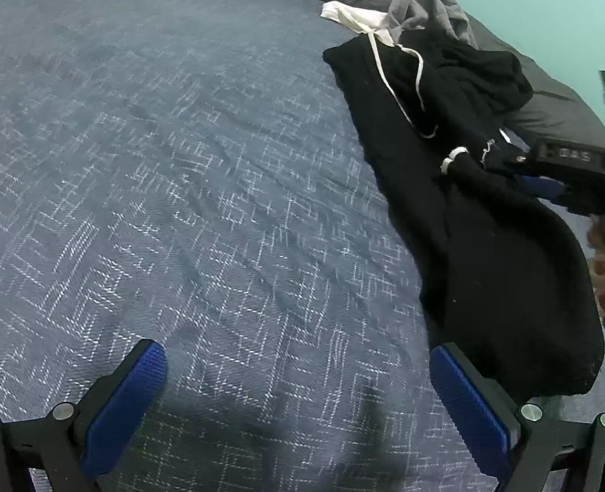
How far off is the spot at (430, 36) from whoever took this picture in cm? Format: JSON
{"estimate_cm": 51.9}
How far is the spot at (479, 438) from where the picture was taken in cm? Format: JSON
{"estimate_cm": 6.7}
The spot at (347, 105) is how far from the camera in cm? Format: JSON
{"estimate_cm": 32.5}
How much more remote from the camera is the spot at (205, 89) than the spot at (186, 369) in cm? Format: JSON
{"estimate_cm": 10.9}
